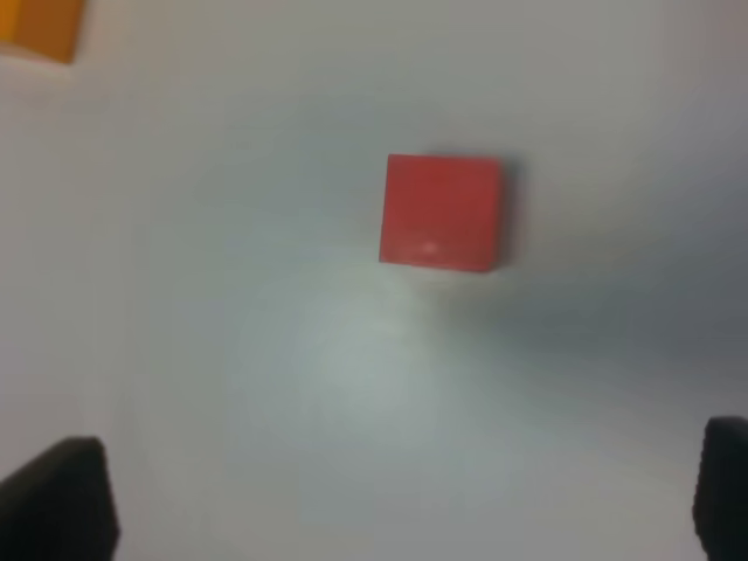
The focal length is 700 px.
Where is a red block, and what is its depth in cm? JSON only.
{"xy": [442, 201], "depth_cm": 24.7}
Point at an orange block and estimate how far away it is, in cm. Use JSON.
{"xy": [42, 28], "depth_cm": 30.5}
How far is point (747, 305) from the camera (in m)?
0.262
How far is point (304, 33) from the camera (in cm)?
30.2
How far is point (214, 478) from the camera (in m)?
0.310
